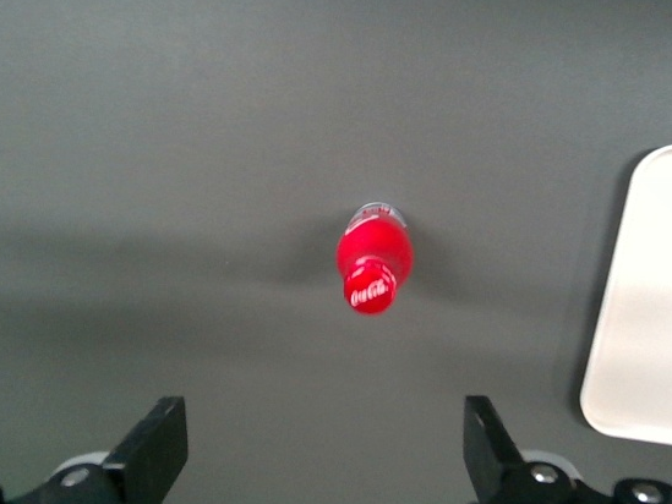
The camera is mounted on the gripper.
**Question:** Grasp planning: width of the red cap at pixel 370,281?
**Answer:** It's about 2.8 cm across.

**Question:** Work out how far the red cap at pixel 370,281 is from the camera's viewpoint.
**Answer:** It's roughly 24.5 cm from the lens.

